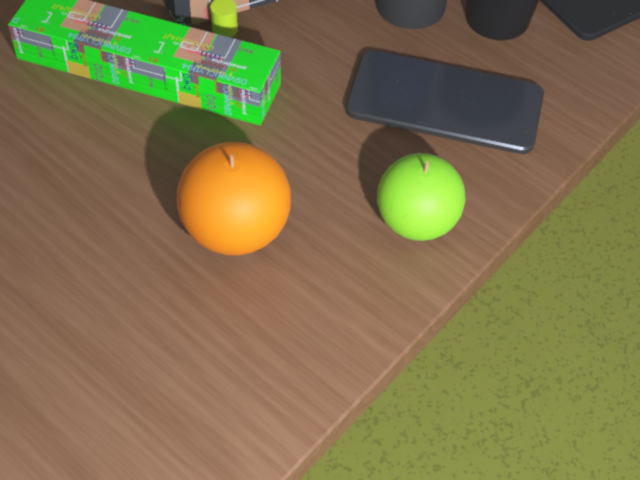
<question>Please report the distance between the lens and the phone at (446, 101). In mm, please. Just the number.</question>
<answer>840</answer>
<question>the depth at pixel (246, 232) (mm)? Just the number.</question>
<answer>714</answer>
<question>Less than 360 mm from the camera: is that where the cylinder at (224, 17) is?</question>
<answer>no</answer>
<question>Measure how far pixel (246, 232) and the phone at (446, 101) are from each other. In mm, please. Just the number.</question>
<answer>220</answer>
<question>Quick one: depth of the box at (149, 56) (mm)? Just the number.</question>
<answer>816</answer>
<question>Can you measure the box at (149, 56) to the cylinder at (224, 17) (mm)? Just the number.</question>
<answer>82</answer>
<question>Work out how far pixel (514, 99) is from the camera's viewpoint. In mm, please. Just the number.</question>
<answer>843</answer>
